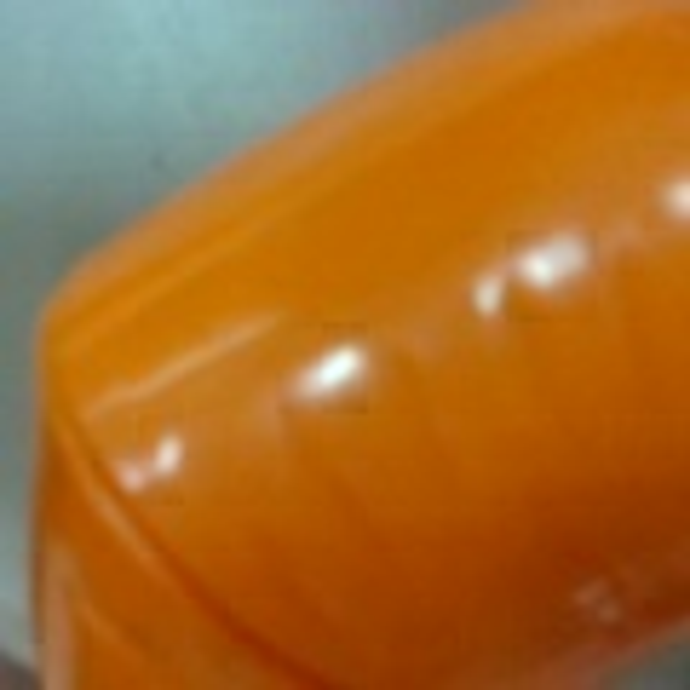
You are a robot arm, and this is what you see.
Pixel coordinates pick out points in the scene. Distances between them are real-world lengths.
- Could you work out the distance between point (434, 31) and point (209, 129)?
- About 0.7 inches.
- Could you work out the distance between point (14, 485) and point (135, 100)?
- About 1.4 inches.
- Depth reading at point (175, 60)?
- The depth is 2.8 inches.
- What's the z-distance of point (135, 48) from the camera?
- About 2.8 inches from the camera.
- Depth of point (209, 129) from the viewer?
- 2.7 inches or so.
